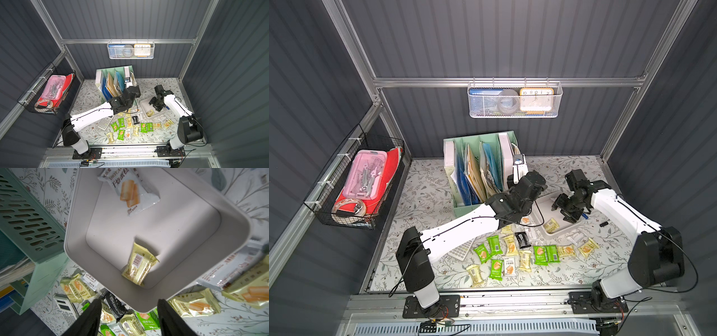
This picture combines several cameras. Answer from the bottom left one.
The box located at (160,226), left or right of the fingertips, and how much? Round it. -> Right: 2 inches
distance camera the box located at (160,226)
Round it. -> 6 inches
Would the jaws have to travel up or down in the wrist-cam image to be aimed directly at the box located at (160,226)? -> Up
